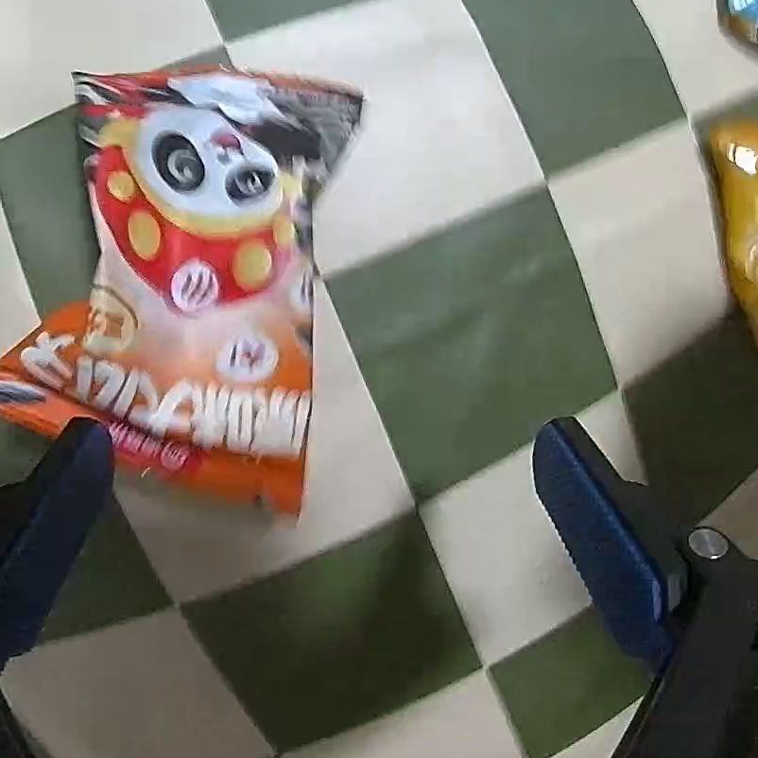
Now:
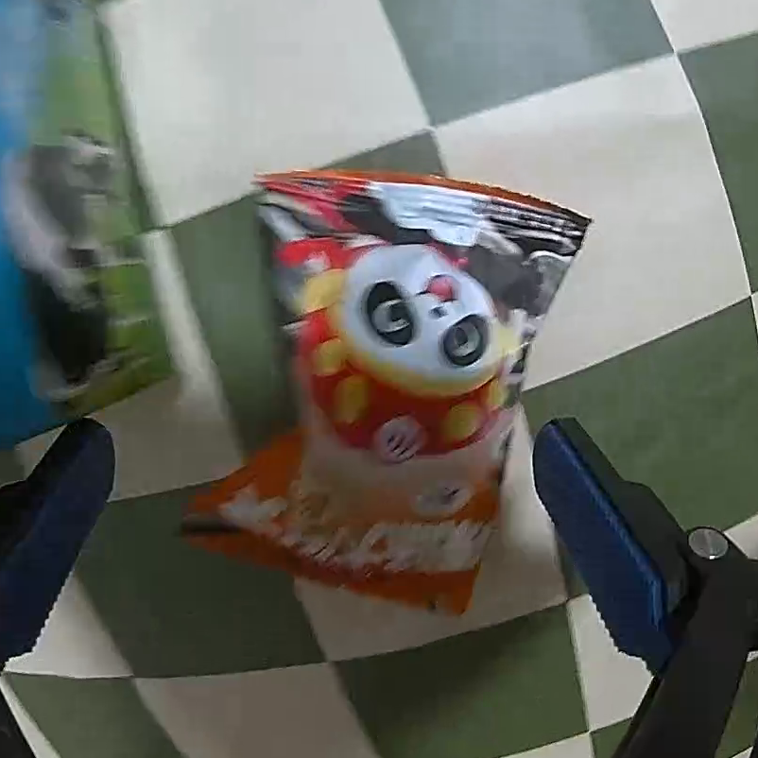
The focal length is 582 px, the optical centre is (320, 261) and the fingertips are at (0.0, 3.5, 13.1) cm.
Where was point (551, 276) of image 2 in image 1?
[332, 139]
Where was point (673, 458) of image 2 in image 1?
[499, 345]
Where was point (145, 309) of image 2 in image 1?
out of view
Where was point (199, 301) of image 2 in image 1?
[10, 212]
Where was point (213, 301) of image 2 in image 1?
[24, 210]
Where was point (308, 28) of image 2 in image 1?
out of view
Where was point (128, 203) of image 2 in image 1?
out of view
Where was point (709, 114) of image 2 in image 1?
[485, 30]
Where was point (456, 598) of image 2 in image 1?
[285, 493]
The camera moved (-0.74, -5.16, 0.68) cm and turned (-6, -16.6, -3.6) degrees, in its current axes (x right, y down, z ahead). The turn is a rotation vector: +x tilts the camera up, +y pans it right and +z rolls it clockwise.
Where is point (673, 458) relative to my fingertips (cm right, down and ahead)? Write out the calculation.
Match in image 1: (499, 345)
Lens distortion: too large to triangulate
Depth ≈ 15.9 cm
Right of the camera ≈ 11.7 cm
Down from the camera ≈ 6.6 cm
From the fingertips = (right, down, depth) - fingertips = (11.7, 6.6, 15.9) - (0.0, 3.5, 13.1) = (11.7, 3.1, 2.8) cm
Is that point where the fingertips would close? no
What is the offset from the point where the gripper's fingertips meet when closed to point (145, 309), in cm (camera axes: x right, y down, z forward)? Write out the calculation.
Match in image 1: out of view, so can't triangulate
Depth ≈ 16.7 cm
Right of the camera ≈ -5.2 cm
Down from the camera ≈ 1.4 cm
From the fingertips = (right, down, depth) - fingertips = (-5.2, 1.4, 16.7) - (0.0, 3.5, 13.1) = (-5.2, -2.1, 3.6) cm
Is that point where the fingertips would close? no
